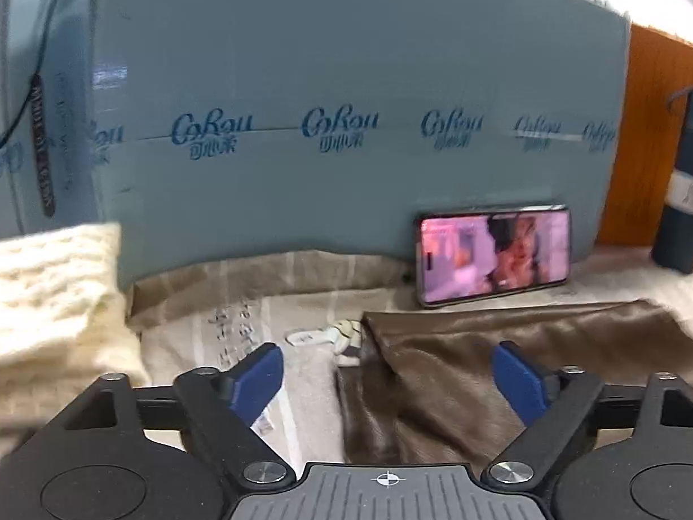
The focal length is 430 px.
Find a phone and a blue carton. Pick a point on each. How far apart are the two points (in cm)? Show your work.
Phone: pixel (493, 253), depth ≈ 34.7 cm
Blue carton: pixel (332, 84), depth ≈ 26.3 cm
Gap across the image ≈ 16.7 cm
Depth gap = 34.7 - 26.3 = 8.4 cm
Distance = √(gap across the image² + depth gap²) = √(16.7² + 8.4²) = 18.7 cm
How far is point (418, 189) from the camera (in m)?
0.318
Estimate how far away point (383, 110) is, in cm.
28.3
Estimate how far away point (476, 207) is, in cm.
34.5
